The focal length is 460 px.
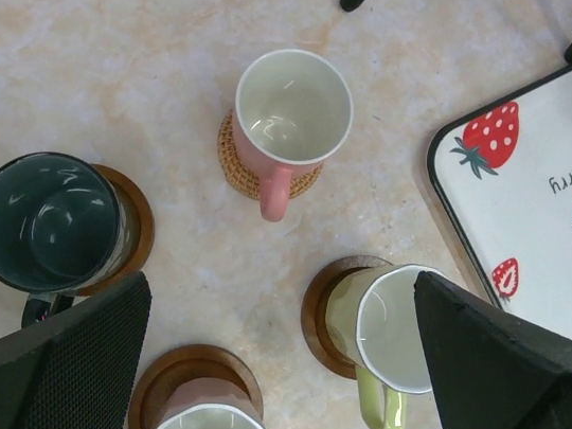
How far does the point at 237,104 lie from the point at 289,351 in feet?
0.713

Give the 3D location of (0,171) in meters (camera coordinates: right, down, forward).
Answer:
(-0.181, -0.028, 0.287)

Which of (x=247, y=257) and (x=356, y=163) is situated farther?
(x=356, y=163)

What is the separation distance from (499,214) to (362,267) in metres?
0.151

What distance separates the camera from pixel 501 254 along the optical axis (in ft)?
1.454

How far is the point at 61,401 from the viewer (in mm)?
89

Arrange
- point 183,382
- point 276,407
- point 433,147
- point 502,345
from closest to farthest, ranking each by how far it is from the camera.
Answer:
point 502,345
point 183,382
point 276,407
point 433,147

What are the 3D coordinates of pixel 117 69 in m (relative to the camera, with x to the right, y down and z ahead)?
(-0.150, -0.128, 0.405)

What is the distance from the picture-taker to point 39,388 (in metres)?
0.080

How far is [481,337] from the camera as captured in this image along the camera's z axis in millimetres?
100

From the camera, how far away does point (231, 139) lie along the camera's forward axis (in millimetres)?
410

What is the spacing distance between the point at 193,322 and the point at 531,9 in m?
0.473

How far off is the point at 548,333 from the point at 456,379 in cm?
2.8

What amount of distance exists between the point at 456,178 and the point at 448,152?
27 mm

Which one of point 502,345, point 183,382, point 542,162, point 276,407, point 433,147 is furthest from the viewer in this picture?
point 542,162

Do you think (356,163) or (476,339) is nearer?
(476,339)

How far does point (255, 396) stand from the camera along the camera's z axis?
0.380 m

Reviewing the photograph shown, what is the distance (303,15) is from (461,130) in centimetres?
19.0

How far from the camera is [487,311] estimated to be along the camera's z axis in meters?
0.106

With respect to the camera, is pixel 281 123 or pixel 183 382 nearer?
pixel 183 382

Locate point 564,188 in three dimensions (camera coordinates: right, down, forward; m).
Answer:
(0.283, -0.027, 0.466)

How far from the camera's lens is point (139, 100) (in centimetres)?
40.5

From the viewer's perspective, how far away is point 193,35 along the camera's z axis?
0.421 meters
